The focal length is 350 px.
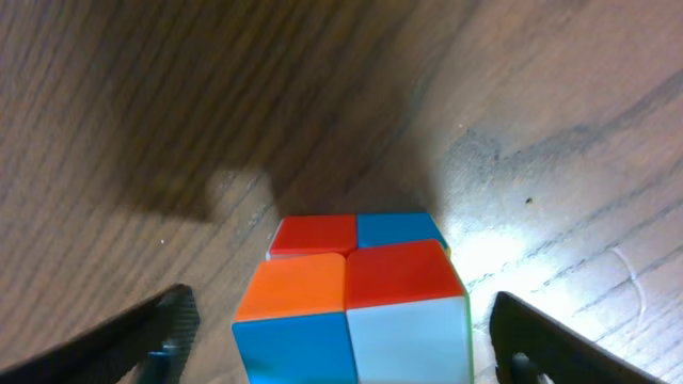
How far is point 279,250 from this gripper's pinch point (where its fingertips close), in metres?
0.03

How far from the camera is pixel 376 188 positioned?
0.374ft

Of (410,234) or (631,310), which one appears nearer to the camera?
(410,234)

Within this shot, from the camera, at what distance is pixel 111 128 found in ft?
0.36

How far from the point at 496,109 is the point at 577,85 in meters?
0.02

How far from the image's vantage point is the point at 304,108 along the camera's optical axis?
10.7 cm

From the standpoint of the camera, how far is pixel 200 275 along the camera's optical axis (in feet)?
0.42

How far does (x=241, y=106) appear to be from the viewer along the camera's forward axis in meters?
0.11

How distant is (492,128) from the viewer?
0.11 metres

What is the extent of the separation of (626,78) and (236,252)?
135mm

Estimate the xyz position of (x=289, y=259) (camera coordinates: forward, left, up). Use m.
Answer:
(0.093, 0.013, -0.018)

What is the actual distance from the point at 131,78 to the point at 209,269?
6.9 centimetres

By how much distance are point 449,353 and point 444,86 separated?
2.86 inches

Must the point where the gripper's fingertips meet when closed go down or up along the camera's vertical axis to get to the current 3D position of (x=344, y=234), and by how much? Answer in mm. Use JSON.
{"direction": "up", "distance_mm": 22}

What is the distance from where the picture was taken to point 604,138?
0.347 feet

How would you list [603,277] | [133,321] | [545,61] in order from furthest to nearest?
[603,277] > [545,61] > [133,321]

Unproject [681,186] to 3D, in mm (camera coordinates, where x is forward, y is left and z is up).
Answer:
(109, -109, 1)

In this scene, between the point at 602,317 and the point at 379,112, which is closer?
the point at 379,112

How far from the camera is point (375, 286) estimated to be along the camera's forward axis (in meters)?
0.08

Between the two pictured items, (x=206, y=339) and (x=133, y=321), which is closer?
(x=133, y=321)

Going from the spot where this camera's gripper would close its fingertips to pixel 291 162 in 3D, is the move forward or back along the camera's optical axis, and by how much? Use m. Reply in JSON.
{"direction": "forward", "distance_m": 0.018}

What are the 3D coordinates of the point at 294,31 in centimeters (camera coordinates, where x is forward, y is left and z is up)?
(10.0, 1.3, 4.6)

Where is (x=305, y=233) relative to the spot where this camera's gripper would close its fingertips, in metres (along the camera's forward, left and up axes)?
(0.010, 0.010, 0.022)

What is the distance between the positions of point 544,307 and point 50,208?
18.1 cm

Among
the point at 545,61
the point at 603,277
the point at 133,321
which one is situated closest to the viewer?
the point at 133,321

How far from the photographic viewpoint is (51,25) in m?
0.10
